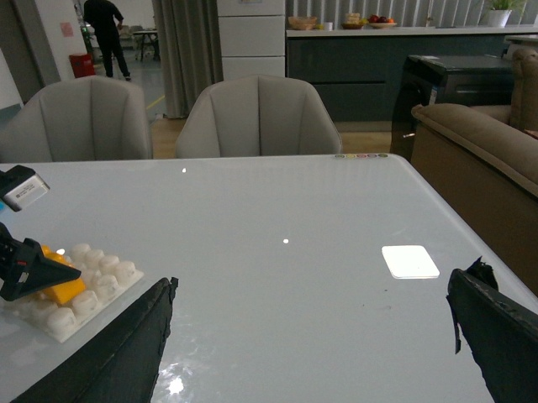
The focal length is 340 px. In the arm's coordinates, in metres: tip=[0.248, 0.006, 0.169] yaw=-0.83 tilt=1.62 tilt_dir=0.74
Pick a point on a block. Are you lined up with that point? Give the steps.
Block: at (61, 290)
Going straight down, the gripper lands: below the image
Offset right in the image ≈ -0.258 m
Offset up in the image ≈ 0.221 m
Image right, in the arm's axes = (cos(yaw), sin(yaw)) = (cos(-0.83), sin(-0.83)) = (0.675, -0.738)
Image up, in the arm's axes = (-sin(yaw), cos(yaw)) = (0.738, 0.675)
Move = offset right * image right + offset up * image up = -0.258 * (0.675, -0.738) + 0.221 * (0.738, 0.675) = (-0.011, 0.340) m
New position = tip + move = (0.248, 0.006) + (-0.011, 0.340) = (0.237, 0.346) m
Distance to move = sqrt((-0.011)^2 + 0.340^2) = 0.340 m
Lined up (within 0.02 m)? 0.340 >= 0.02, so no
